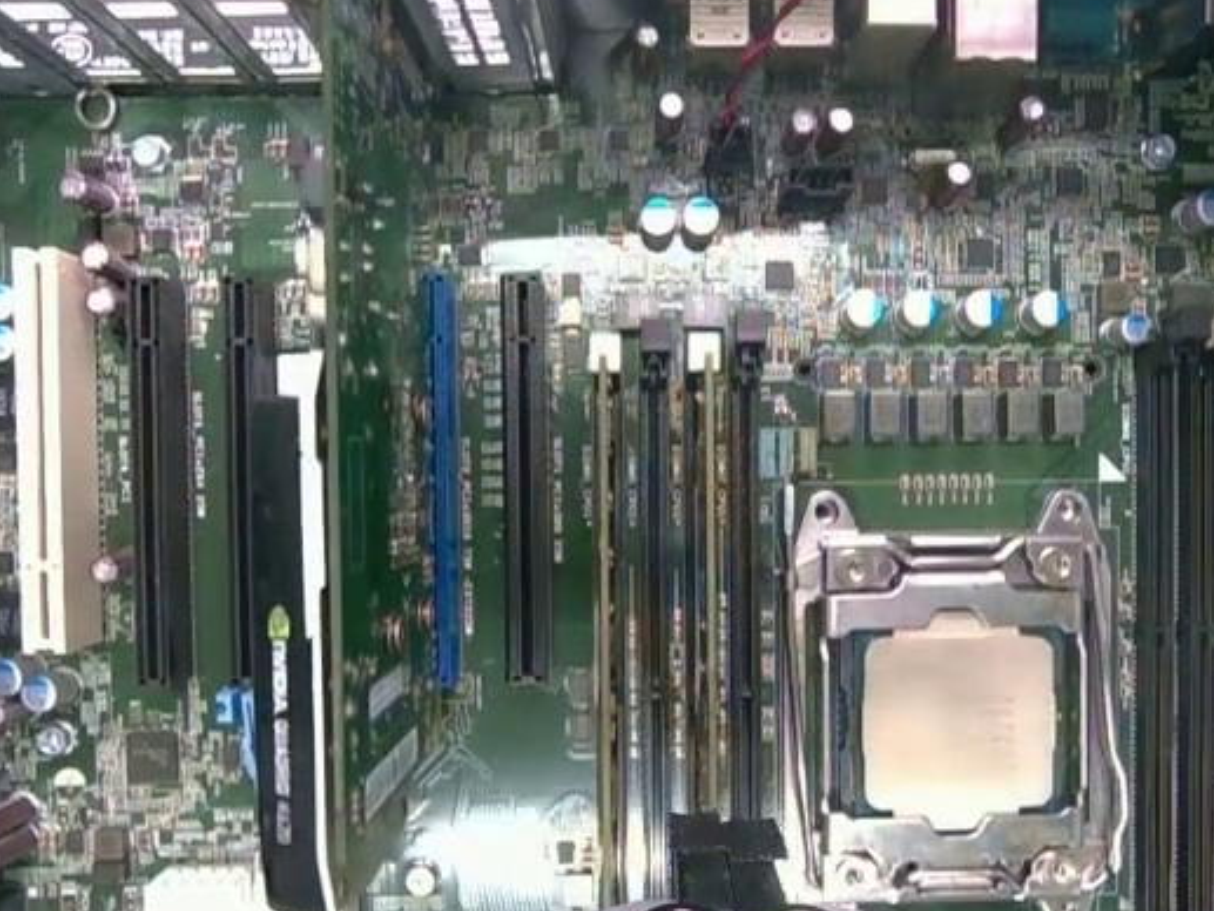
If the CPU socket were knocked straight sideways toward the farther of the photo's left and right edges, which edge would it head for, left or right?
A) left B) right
A
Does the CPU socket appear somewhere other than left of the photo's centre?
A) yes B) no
A
